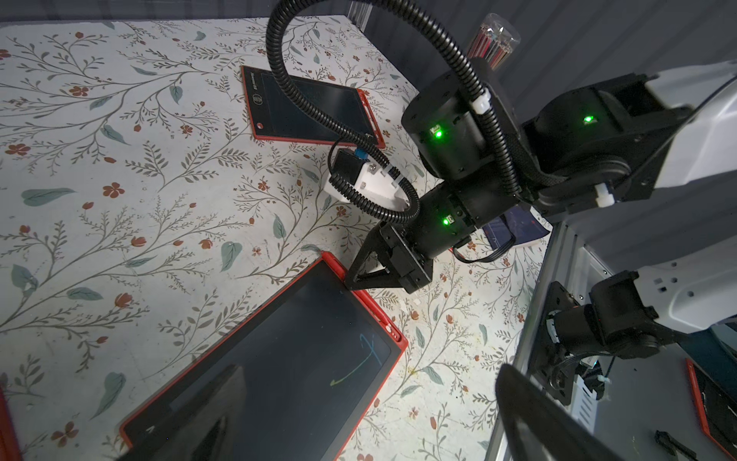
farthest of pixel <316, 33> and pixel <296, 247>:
pixel <316, 33>
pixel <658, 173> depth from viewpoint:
16.6 cm
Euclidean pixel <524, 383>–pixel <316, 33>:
66.5 cm
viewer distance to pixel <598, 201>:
16.8 cm
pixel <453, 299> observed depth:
37.6 cm
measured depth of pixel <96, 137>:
27.3 cm
